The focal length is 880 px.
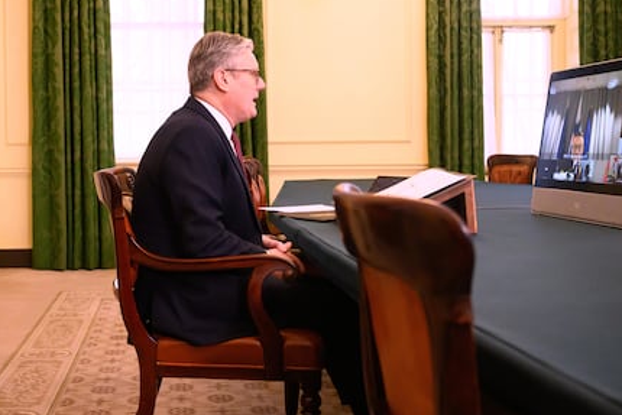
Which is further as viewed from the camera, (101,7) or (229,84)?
(101,7)

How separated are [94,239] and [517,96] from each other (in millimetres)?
3988

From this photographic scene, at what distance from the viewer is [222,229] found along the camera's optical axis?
8.31 ft

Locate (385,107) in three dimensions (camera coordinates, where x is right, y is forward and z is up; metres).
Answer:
(0.66, 7.83, 0.88)

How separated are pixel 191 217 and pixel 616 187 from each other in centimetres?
114

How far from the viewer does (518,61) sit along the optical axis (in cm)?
813

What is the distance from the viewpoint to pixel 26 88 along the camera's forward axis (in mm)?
7454

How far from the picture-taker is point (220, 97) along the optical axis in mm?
2836

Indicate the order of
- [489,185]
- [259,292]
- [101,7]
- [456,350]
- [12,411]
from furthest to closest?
1. [101,7]
2. [489,185]
3. [12,411]
4. [259,292]
5. [456,350]

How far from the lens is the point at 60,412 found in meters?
3.39

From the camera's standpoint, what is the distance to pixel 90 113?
7337 mm

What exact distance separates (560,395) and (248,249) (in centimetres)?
174

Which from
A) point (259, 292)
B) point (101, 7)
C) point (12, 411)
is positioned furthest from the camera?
point (101, 7)

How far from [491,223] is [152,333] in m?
1.03

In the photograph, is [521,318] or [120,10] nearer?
[521,318]

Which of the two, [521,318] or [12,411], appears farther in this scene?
[12,411]

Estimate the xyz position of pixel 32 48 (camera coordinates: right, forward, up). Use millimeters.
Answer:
(-2341, 7321, 1338)

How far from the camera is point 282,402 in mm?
3592

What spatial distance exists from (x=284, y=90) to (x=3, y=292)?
9.77 feet

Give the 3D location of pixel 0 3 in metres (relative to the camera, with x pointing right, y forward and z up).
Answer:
(-2.63, 7.38, 1.73)

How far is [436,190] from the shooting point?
230 centimetres

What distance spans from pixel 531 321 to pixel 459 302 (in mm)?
168

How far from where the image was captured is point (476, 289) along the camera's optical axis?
1359mm
